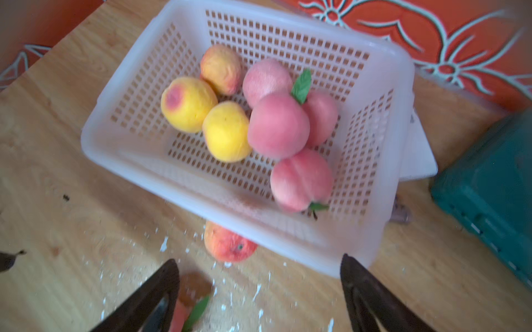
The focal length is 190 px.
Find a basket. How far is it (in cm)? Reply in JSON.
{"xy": [359, 66], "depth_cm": 26.2}
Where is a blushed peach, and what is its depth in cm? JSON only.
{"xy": [279, 126], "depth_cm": 20.0}
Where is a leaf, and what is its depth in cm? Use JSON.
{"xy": [302, 85], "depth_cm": 20.6}
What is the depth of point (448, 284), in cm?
24.7
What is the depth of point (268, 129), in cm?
20.4
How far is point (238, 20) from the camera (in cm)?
28.2
